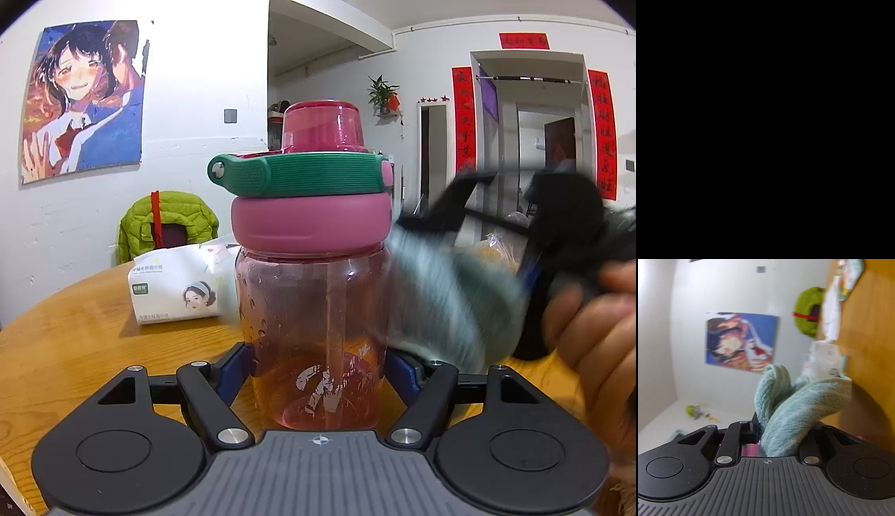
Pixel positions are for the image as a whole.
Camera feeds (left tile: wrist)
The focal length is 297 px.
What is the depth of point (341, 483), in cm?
4.6
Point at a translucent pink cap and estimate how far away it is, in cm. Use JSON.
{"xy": [323, 127], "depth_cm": 9.7}
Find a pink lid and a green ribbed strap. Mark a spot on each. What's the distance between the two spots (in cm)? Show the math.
Pink lid: pixel (312, 224), depth: about 9.5 cm
Green ribbed strap: pixel (302, 175), depth: about 8.9 cm
Offset in the image plane: about 1.5 cm
Depth offset = 9.5 - 8.9 = 0.6 cm
Total distance = sqrt(offset in the image plane^2 + depth offset^2) = sqrt(1.5^2 + 0.6^2) = 1.6 cm
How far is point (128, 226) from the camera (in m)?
1.129
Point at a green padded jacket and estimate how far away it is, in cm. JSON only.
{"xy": [167, 218], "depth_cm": 122.7}
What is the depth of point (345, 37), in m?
2.115
